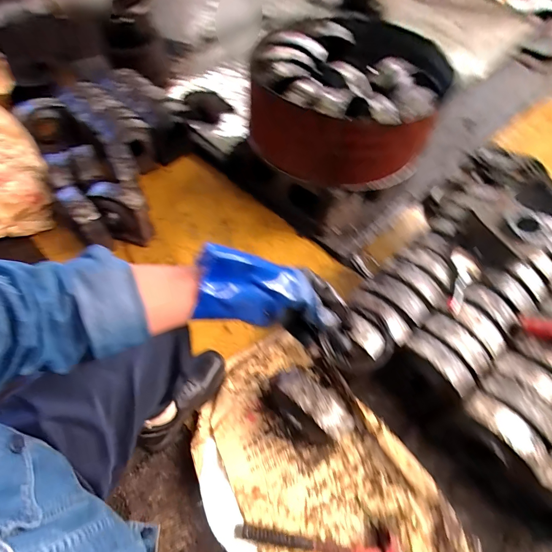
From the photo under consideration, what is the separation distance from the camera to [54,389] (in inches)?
14.01

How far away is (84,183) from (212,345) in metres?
0.690

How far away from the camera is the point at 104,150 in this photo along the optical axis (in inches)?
47.83

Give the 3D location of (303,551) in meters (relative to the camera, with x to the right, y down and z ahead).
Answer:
(0.054, 0.561, 0.634)

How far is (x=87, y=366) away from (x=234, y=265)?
0.212 m

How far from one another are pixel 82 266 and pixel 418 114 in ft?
2.708

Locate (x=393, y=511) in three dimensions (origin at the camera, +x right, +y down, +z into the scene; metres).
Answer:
(0.251, 0.514, 0.701)

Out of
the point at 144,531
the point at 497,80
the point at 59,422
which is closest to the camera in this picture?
the point at 59,422

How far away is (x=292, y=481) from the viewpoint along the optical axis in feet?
2.314

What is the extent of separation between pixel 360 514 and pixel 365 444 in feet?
0.464

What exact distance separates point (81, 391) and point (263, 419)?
0.502 metres

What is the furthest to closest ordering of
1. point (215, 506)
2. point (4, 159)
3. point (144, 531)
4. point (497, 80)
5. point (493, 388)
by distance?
point (497, 80), point (4, 159), point (493, 388), point (215, 506), point (144, 531)

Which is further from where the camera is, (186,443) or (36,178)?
(36,178)

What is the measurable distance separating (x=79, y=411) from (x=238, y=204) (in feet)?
3.278

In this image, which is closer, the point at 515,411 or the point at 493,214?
the point at 515,411

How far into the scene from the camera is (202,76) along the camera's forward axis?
1.902 m

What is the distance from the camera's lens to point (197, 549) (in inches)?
24.40

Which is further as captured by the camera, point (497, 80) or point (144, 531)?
point (497, 80)

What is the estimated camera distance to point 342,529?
669 mm

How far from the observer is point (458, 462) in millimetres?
748

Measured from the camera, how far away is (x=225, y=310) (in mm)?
389

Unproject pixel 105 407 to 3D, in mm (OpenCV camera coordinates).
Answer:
(-214, 164, 379)

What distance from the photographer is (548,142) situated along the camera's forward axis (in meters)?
1.504
